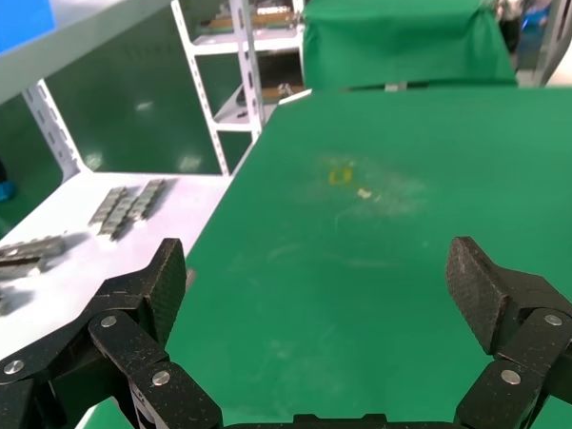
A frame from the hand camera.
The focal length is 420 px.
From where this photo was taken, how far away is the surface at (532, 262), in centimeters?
Roughly 44.4 centimeters.
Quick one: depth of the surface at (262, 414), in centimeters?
Somewhere near 34.4 centimeters.
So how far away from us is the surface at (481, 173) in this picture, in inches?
About 22.5 inches.
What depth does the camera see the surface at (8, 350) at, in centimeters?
It's 56.9 centimeters away.
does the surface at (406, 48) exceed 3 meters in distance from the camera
no
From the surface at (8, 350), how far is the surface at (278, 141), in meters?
It comes to 0.505 meters.
